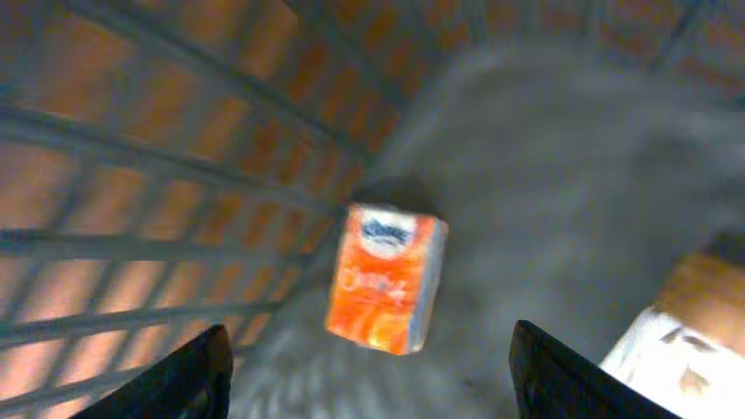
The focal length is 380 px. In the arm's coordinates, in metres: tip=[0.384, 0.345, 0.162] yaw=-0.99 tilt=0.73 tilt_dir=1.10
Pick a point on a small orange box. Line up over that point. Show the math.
Small orange box: at (389, 261)
Going straight down, the gripper lands at: (464, 305)
Error right in the picture ≈ -0.035 m
Error up in the picture ≈ 0.024 m
Picture right, in the arm's axes = (cos(yaw), sin(yaw)) = (cos(-0.99), sin(-0.99)) = (0.549, -0.836)
Picture up, in the arm's axes = (-sin(yaw), cos(yaw)) = (0.836, 0.549)
Move = error right * picture right + error up * picture up = -0.035 * (0.549, -0.836) + 0.024 * (0.836, 0.549) = (0.001, 0.042) m
New position = tip + move = (0.384, 0.345) + (0.001, 0.042) = (0.385, 0.387) m
Length of the move = sqrt(0.001^2 + 0.042^2) = 0.042 m
Already lined up (within 0.02 m)? 0.042 >= 0.02, so no
